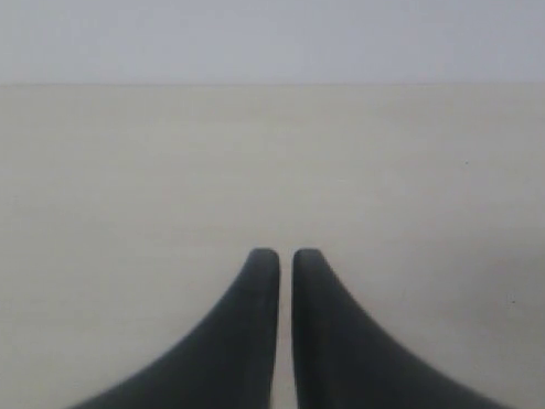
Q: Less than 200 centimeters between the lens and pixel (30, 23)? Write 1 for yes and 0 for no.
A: 1
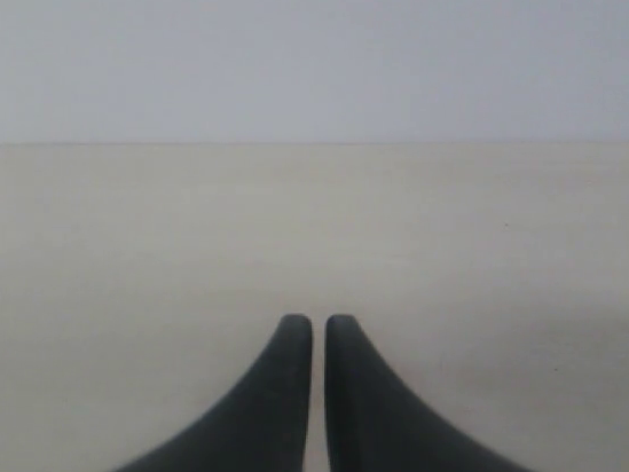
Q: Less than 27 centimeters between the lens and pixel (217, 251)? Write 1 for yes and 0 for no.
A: 0
